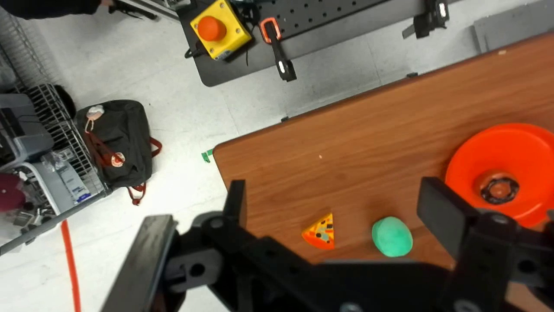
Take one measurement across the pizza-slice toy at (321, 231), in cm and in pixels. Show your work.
True span ≈ 5.9 cm
Edge pixels: (302, 232), (333, 231)
Span in pixels = √((333 − 302)² + (232 − 231)²) = 31 px
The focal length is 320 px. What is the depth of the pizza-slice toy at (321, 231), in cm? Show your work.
Depth = focal length × true span / span in pixels = 320 × 5.9 / 31 = 60.9 cm
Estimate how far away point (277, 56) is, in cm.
55.8
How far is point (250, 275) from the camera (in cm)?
9.0
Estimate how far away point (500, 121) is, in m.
0.518
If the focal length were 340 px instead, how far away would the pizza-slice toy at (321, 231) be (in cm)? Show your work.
Depth = focal length × true span / span in pixels = 340 × 5.9 / 31 = 64.7 cm
